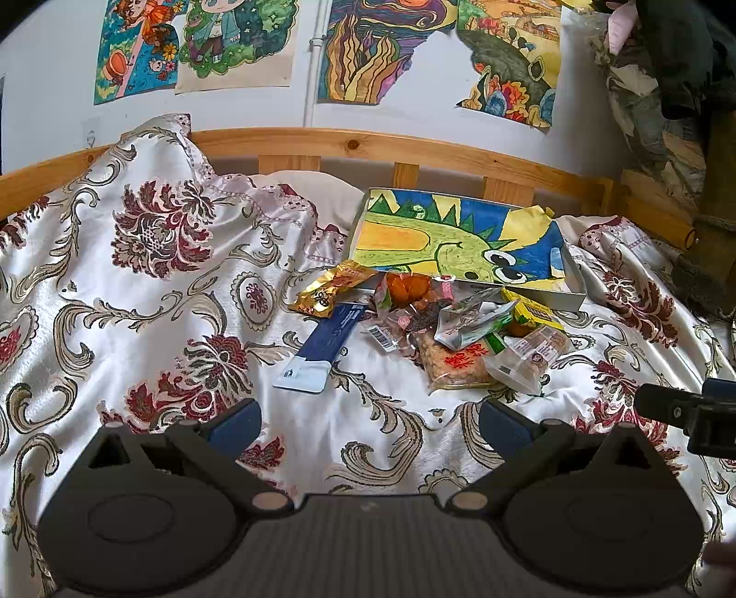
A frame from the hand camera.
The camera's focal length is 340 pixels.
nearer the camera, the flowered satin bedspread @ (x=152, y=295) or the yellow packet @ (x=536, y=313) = flowered satin bedspread
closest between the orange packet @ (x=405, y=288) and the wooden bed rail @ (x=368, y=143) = orange packet
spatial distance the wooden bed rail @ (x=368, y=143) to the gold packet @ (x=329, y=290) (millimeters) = 342
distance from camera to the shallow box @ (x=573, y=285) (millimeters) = 453
